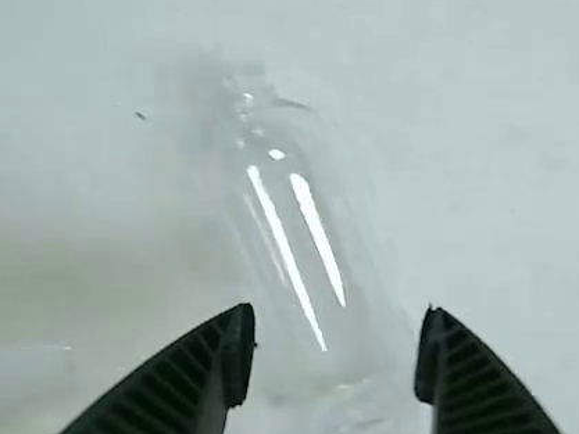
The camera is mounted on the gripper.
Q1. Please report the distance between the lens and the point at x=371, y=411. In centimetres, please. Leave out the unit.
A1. 20.7

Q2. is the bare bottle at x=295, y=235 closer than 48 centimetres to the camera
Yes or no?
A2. yes

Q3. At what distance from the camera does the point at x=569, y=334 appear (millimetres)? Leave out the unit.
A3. 211

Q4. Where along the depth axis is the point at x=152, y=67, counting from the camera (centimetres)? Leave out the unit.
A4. 19.3

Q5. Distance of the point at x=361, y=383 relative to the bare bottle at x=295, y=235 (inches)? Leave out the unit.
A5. 2.2

